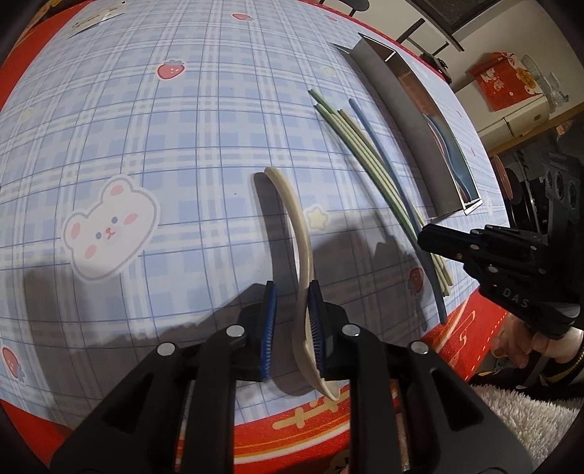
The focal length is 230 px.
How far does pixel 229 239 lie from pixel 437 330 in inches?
8.84

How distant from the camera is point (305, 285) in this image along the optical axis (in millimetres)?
125

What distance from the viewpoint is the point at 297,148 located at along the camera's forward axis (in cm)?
16.1

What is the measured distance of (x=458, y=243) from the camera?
133mm

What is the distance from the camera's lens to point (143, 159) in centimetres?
11.3

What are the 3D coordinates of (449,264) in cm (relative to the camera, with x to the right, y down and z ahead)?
(18.6, 3.6, 21.9)

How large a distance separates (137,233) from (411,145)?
28.3 centimetres

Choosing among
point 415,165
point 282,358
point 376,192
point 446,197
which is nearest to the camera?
point 282,358

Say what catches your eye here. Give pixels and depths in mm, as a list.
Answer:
- cream spoon (299, 237): 131 mm

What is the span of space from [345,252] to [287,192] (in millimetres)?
60

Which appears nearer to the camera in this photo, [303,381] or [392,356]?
[392,356]

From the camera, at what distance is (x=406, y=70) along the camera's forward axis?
25.3 cm

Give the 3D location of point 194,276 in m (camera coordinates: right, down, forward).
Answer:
(-0.053, 0.023, 0.114)

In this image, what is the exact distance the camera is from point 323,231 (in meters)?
0.154

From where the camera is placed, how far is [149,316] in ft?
0.320

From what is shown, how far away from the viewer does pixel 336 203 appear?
16.4 cm

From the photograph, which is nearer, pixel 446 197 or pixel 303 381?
pixel 303 381

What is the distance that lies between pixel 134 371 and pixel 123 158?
0.123 m
